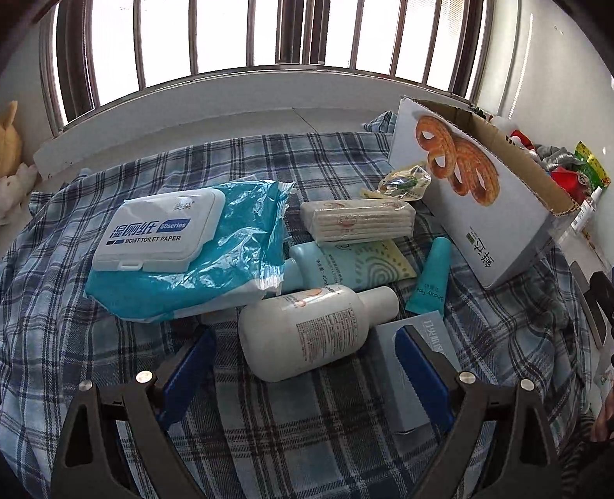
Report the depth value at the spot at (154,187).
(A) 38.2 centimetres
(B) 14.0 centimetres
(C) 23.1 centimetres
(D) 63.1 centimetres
(C) 23.1 centimetres

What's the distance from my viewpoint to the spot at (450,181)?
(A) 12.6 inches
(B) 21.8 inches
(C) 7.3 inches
(C) 7.3 inches

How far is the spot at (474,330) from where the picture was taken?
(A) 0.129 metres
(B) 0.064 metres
(A) 0.129 metres

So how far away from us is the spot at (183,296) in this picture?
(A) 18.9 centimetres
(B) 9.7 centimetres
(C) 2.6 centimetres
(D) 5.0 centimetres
(B) 9.7 centimetres

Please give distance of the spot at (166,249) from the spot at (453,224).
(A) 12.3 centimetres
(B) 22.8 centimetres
(B) 22.8 centimetres

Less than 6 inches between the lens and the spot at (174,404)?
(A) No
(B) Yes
(B) Yes

